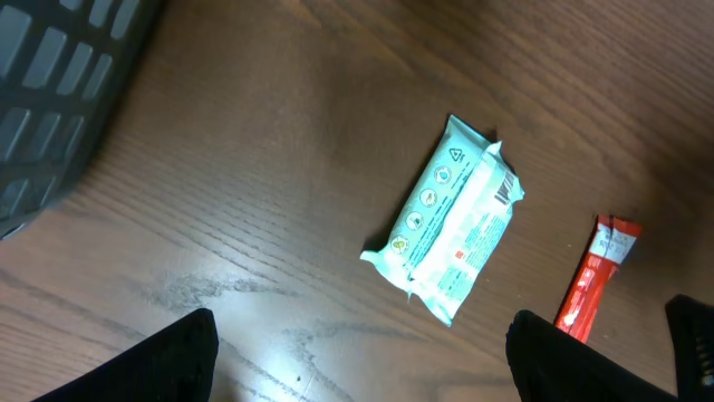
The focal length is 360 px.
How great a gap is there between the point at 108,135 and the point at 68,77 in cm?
8.4

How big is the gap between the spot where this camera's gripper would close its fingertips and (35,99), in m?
0.169

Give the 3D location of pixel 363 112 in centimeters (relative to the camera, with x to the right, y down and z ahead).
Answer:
(0.3, -6.5, 26.3)

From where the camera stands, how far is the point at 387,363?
0.934ft

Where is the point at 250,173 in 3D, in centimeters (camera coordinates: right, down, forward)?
(-7.7, -2.0, 25.8)

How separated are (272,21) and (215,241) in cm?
15.9

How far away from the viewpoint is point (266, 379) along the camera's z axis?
274mm

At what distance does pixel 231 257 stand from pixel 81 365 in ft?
0.430

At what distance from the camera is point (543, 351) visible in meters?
0.079

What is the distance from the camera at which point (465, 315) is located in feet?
0.947

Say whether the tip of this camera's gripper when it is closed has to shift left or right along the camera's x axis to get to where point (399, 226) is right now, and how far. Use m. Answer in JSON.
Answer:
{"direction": "right", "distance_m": 0.029}

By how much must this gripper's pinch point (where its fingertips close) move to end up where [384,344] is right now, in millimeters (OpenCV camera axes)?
(20, 78, 188)

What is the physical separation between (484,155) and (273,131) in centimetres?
15.0

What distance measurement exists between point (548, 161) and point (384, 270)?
0.155 meters

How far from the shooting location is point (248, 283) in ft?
0.870

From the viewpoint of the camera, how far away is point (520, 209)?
285mm

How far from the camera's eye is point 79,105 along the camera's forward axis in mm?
188

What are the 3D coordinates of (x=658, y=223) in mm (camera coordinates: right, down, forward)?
(252, 19, 302)

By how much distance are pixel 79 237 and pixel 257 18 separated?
0.194 meters

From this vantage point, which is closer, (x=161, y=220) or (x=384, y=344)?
(x=161, y=220)

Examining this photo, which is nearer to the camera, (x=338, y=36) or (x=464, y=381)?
(x=338, y=36)

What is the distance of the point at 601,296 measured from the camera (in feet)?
0.991

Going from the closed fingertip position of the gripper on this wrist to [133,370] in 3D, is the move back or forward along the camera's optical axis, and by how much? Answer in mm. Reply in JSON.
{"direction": "back", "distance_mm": 32}

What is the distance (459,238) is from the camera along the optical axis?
0.836ft
